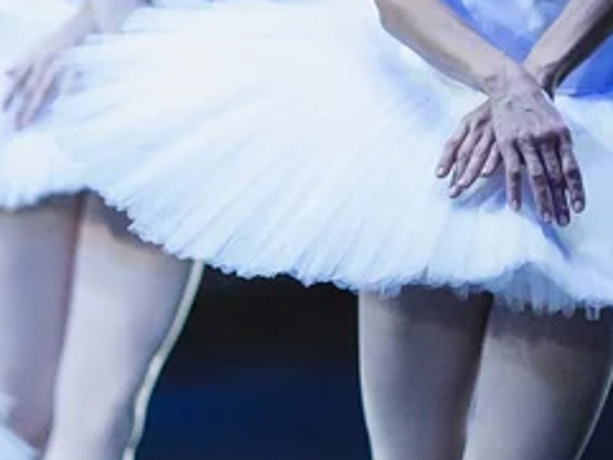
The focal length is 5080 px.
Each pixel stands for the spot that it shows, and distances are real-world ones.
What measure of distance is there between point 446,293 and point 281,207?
27cm

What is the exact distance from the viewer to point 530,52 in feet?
18.0

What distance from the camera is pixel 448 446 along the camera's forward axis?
18.4 feet

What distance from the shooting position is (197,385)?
1412 centimetres

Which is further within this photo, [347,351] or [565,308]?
[347,351]

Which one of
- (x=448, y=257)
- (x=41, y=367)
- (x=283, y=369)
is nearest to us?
(x=448, y=257)

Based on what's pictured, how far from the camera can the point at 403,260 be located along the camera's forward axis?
202 inches

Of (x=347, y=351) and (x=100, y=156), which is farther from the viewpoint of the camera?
(x=347, y=351)

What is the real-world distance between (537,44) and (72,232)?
4.55 ft

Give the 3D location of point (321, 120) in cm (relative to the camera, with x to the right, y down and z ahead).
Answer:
(2, -12, 550)

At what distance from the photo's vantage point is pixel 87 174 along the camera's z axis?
5714 millimetres

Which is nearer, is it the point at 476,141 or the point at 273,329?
the point at 476,141

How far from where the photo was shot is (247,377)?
47.2 ft

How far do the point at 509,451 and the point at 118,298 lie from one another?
125 centimetres

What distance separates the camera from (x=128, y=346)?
6458 millimetres

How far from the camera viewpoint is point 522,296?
5.22 meters

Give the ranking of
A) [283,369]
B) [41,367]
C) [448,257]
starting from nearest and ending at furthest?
1. [448,257]
2. [41,367]
3. [283,369]

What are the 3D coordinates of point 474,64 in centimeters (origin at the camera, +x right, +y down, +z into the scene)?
(18, -17, 535)

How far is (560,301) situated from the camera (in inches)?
204

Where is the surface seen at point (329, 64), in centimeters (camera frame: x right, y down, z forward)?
(3, -18, 566)

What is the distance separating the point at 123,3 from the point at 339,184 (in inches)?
53.5

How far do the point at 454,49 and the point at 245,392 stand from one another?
335 inches

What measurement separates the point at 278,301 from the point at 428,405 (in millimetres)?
11190
